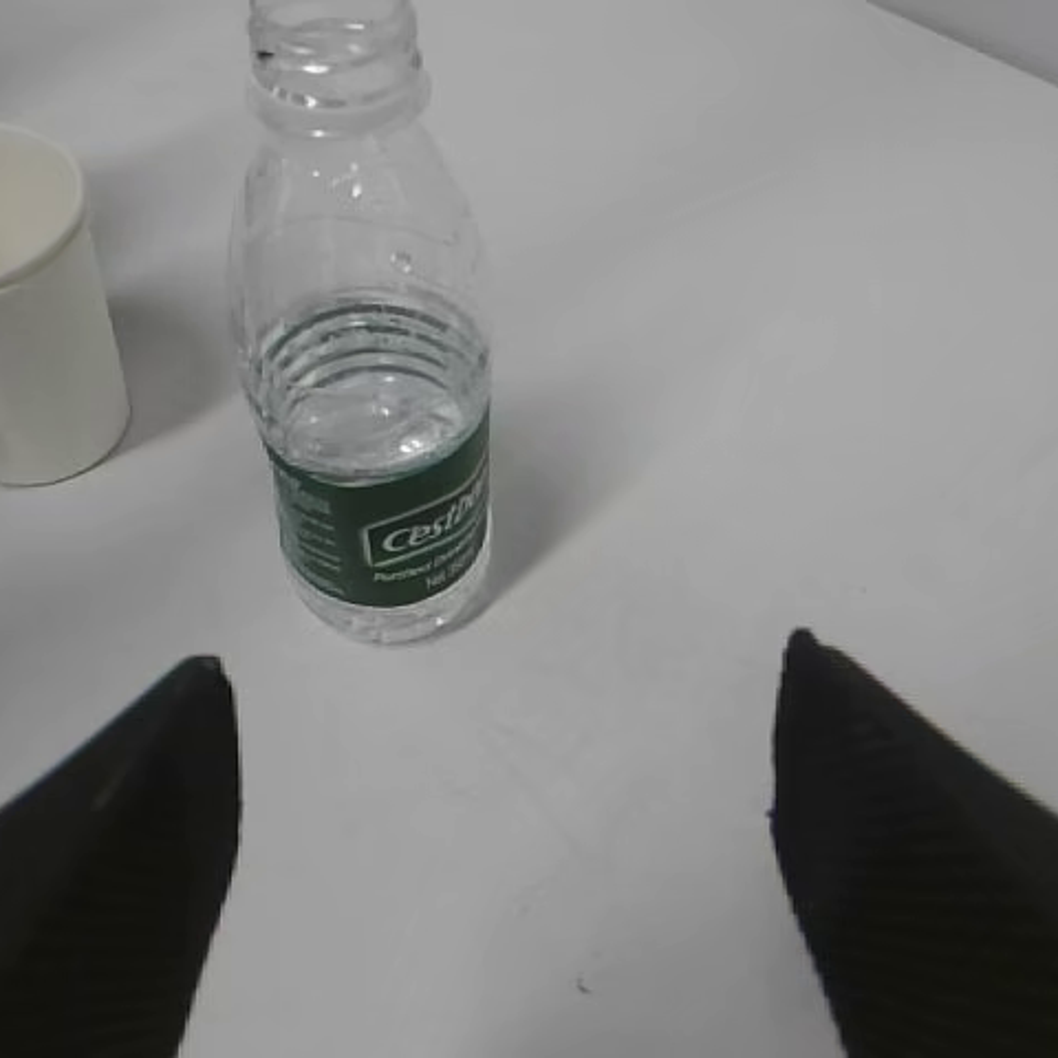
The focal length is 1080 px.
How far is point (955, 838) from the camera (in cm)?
8.0
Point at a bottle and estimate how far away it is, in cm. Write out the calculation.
Position in the image: (353, 243)
Edges: (234, 326), (476, 314)
Size in pixels = sqrt((476 - 234)^2 + (326 - 314)^2) = 242 px
Real size: about 5.2 cm
Distance = focal length * real size / size in pixels = 1080 * 5.2 / 242 = 23.2 cm
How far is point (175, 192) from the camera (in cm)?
42.8
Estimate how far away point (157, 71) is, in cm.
47.7
